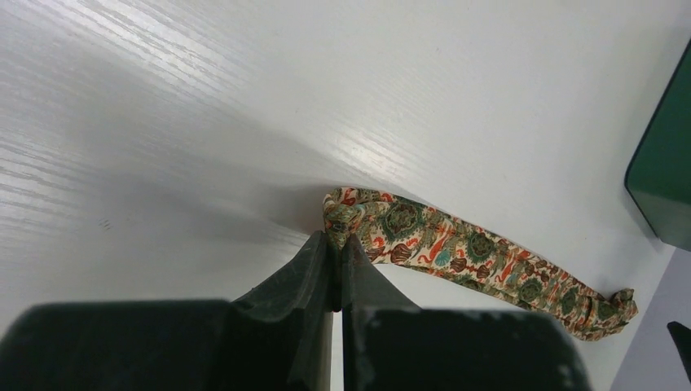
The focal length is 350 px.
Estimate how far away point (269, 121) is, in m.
0.161
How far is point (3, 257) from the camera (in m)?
0.120
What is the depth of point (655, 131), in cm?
41.3
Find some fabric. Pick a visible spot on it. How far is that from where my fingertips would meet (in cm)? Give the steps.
Where the fingertips would meet: pixel (339, 238), depth ≈ 14.9 cm
Fabric: pixel (415, 238), depth ≈ 23.2 cm
Forward = object depth - fingertip depth = 23.2 - 14.9 = 8.3 cm
Right of the fingertips ≈ 4.8 cm
Down from the fingertips ≈ 0.9 cm
Distance = sqrt(forward^2 + right^2 + down^2) = sqrt(8.3^2 + 4.8^2 + 0.9^2) = 9.6 cm
